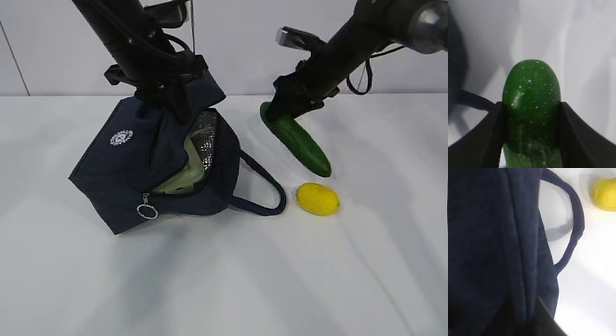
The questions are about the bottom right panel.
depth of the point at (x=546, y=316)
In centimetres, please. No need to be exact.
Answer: 9 cm
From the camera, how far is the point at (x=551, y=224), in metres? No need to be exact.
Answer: 0.31 m
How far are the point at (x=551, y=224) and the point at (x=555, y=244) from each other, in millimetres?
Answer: 27 mm
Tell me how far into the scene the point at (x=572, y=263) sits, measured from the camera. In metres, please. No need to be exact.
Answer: 0.33 m
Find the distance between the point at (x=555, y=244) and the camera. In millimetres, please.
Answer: 319 mm
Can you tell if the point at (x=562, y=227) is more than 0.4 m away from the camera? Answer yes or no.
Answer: no
